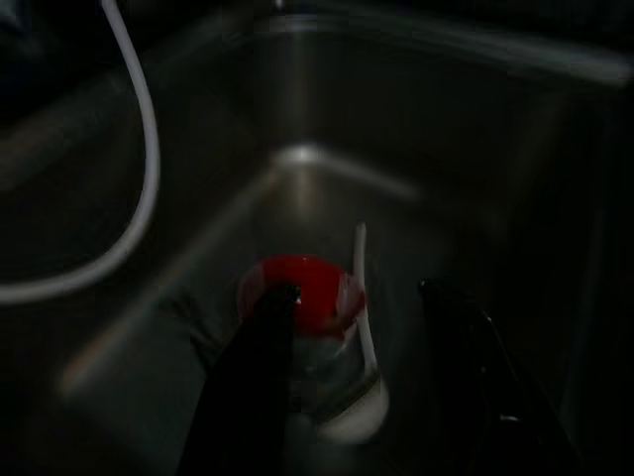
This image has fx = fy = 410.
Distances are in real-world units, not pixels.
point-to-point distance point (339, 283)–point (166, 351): 178 millimetres.
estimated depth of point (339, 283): 406 millimetres.
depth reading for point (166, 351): 378 millimetres.
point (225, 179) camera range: 456 millimetres.
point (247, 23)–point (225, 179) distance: 165 millimetres.
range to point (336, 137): 504 millimetres.
